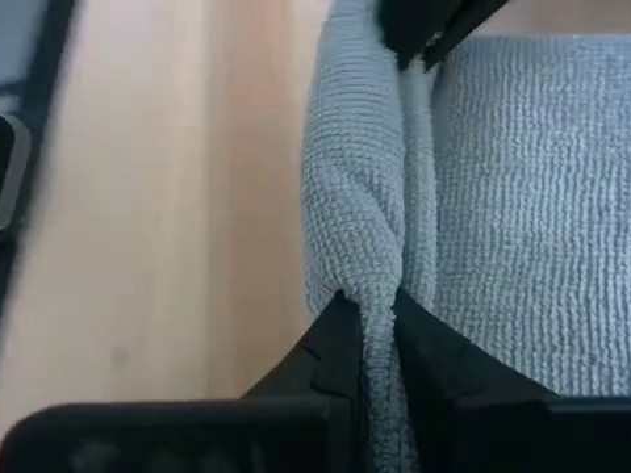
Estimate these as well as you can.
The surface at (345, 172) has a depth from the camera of 4.0 in.
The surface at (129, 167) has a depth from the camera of 6.0 in.
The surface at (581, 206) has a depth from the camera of 4.3 in.
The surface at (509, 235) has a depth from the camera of 4.3 in.
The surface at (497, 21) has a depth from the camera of 5.5 in.
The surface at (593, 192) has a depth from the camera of 4.3 in.
